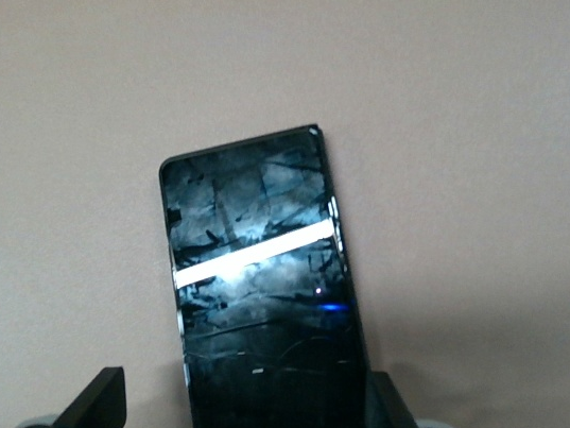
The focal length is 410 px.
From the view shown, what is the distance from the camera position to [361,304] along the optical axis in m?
0.167

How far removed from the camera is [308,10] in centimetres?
19.1

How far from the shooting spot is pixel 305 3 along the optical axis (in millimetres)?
192

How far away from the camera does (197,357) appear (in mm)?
162

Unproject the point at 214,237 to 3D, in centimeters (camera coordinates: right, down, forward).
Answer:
(-2.9, 1.0, 17.0)

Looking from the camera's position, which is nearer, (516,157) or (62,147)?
(516,157)

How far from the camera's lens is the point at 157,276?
17.9cm

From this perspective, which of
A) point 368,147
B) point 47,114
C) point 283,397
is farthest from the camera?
point 47,114

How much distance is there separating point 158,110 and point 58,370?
126 mm

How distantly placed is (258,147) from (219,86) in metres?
0.039

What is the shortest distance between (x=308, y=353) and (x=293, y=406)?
2.1cm

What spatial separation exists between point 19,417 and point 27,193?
10.3 cm

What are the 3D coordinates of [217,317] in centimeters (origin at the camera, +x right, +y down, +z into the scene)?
(-2.8, 4.2, 16.4)

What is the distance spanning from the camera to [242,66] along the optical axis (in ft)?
0.625

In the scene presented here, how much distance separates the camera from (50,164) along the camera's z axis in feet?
0.638

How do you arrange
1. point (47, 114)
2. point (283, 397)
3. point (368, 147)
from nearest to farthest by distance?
1. point (283, 397)
2. point (368, 147)
3. point (47, 114)

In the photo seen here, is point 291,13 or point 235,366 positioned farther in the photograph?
point 291,13

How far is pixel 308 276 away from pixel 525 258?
8.6cm

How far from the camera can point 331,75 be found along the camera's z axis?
0.185 m

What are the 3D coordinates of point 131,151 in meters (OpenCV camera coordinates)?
(-0.072, -0.029, 0.190)

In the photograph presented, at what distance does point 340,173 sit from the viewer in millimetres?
177

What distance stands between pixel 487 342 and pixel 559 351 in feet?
0.086

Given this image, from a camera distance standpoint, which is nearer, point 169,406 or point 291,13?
point 169,406
